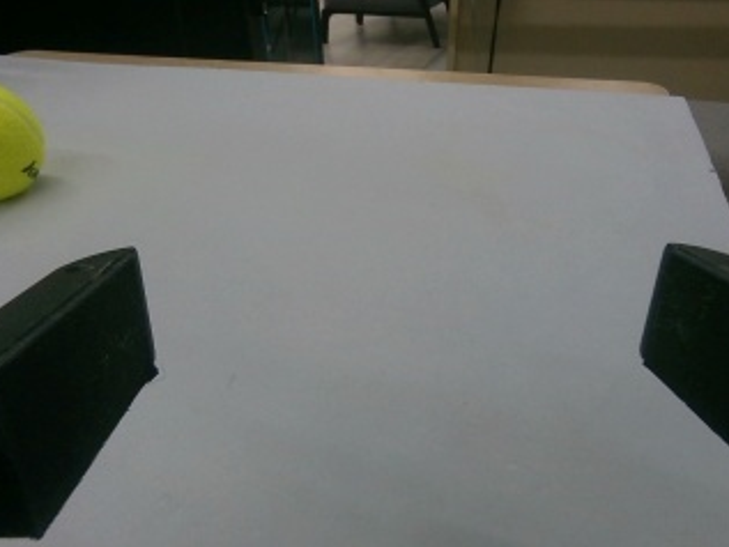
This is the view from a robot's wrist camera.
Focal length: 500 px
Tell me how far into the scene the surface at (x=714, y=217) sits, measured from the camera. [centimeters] approximately 23.9 cm
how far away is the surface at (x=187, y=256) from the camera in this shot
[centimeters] approximately 23.3 cm
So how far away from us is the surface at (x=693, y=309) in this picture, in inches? approximately 3.2 in
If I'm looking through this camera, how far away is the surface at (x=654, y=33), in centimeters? approximately 131.8 cm
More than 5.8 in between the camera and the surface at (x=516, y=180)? yes
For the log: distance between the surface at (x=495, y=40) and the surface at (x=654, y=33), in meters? approximately 0.417 m
